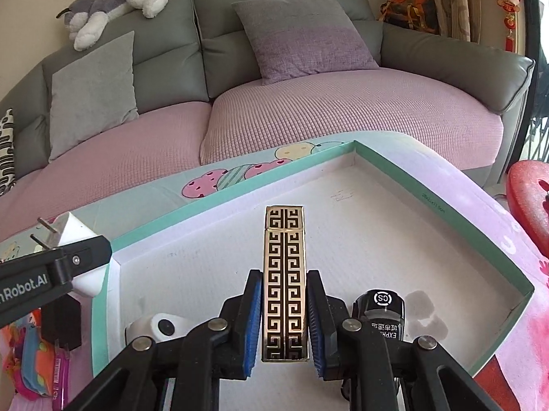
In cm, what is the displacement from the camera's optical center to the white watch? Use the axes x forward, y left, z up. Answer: (10.7, 6.4, -5.9)
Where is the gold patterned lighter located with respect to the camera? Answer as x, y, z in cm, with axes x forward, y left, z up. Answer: (11.0, -0.2, -3.2)
